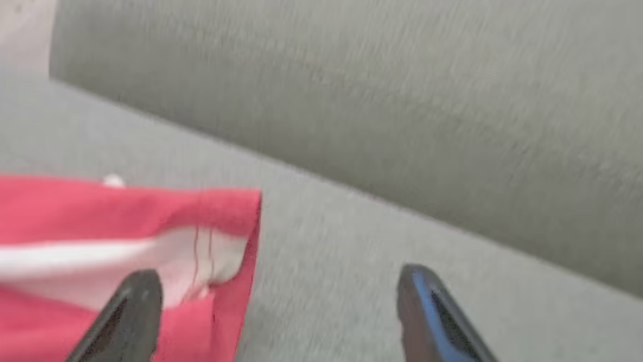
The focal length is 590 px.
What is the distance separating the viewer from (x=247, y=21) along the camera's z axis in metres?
0.369

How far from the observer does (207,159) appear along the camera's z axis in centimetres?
26.4

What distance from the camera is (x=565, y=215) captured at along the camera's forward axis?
347mm

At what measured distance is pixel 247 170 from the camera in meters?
0.264

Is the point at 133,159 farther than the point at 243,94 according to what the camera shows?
No

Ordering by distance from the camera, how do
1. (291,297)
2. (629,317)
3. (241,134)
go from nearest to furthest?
(291,297) → (629,317) → (241,134)

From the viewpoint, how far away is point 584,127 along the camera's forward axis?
346mm

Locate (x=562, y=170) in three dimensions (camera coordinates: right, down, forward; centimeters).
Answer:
(13.4, -0.5, 34.1)

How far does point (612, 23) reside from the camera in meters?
0.390

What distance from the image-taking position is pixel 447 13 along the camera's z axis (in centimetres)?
37.7

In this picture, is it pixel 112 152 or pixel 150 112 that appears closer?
pixel 112 152

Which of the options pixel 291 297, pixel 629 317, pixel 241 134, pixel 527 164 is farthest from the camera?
pixel 241 134

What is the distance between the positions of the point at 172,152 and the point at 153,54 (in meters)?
0.141

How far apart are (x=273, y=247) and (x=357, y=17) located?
19.4 cm

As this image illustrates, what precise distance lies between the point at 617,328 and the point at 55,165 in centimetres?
24.2

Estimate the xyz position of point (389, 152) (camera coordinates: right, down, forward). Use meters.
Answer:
(0.040, -0.016, 0.360)

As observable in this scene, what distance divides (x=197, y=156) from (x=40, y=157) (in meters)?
0.067

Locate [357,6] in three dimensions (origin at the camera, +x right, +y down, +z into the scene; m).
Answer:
(0.021, -0.107, 0.375)

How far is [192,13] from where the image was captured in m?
0.374

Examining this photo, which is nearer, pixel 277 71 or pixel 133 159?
pixel 133 159

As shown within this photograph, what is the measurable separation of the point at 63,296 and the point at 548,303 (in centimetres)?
18.7

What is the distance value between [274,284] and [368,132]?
16.6cm

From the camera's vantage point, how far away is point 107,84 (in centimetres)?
39.6
